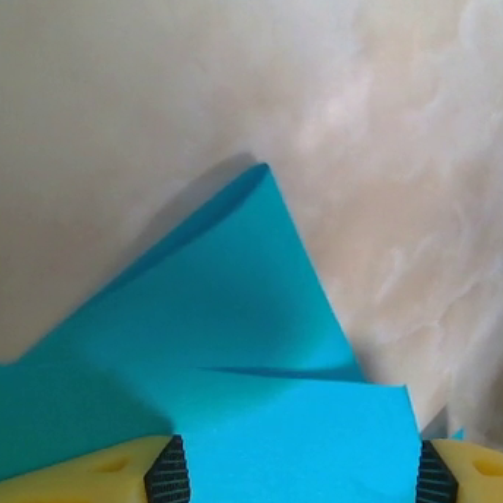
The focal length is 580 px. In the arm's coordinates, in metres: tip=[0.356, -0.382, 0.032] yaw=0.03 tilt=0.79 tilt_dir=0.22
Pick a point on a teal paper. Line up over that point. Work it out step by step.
Teal paper: pixel (212, 344)
Spot straight below the gripper: (257, 435)
Offset right in the image: about -0.006 m
Offset up in the image: about 0.020 m
Image right, in the arm's axes = (cos(yaw), sin(yaw)) = (cos(0.03), sin(0.03)) = (1.000, 0.030)
Image up, in the arm's axes = (-sin(yaw), cos(yaw)) = (-0.030, 1.000)
Move = offset right * image right + offset up * image up = -0.006 * (1.000, 0.030) + 0.020 * (-0.030, 1.000) = (-0.007, 0.020) m
Target = tip + move = (0.356, -0.382) + (-0.007, 0.020) = (0.349, -0.362) m
Length of the move = sqrt((-0.007)^2 + 0.020^2) = 0.021 m
Lined up before moving (within 0.02 m)? 0.021 >= 0.02, so no
